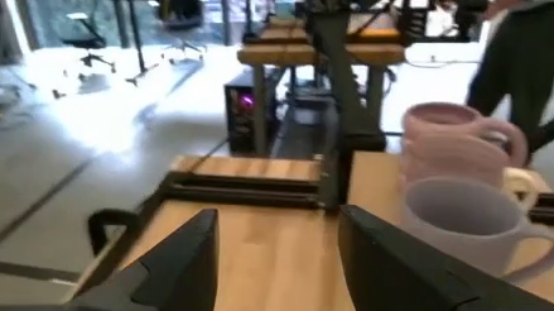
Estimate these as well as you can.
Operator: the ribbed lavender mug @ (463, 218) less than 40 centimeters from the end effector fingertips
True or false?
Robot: true
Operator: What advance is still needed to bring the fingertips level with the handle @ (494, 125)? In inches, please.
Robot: 13.2 inches
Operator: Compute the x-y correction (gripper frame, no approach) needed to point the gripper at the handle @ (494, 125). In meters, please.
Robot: right 0.270 meters / down 0.069 meters
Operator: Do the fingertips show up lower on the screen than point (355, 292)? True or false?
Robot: false
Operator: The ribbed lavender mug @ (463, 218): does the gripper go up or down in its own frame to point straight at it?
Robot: down
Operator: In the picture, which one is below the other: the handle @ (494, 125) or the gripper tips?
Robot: the gripper tips
